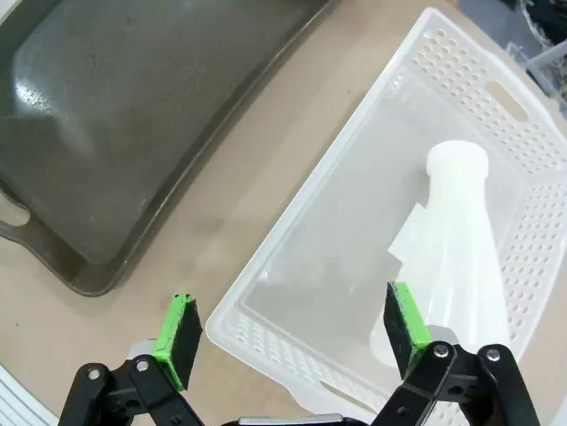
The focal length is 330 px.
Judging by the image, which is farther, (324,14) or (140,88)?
(324,14)

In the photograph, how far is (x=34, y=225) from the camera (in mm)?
217

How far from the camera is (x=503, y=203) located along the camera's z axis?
11.23 inches

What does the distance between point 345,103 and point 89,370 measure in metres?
0.262

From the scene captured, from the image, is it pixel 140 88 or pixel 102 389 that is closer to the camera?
pixel 102 389

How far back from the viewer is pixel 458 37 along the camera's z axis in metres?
0.217

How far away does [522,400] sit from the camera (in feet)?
0.203

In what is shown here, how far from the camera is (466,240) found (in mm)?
212

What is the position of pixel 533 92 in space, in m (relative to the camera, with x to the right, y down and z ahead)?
(0.310, -0.152, 0.308)

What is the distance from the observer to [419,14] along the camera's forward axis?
294 millimetres

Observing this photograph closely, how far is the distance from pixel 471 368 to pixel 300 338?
0.177m

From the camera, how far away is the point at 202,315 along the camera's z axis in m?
0.242

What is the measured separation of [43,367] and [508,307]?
16.20 inches

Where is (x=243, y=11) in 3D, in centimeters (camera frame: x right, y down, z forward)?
(-3.7, -18.5, 26.5)

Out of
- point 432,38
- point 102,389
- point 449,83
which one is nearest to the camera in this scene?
point 102,389

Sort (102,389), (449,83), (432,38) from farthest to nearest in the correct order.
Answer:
(449,83) → (432,38) → (102,389)

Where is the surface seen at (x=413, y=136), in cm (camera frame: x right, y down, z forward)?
(11.6, -6.9, 27.6)

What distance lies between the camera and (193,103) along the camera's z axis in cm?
25.1

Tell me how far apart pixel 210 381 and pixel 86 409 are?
186 millimetres

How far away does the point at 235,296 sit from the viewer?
17.4 cm

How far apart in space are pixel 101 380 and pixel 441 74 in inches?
12.77

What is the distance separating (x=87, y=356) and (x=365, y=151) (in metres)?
0.290

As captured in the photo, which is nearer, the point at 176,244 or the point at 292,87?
the point at 176,244
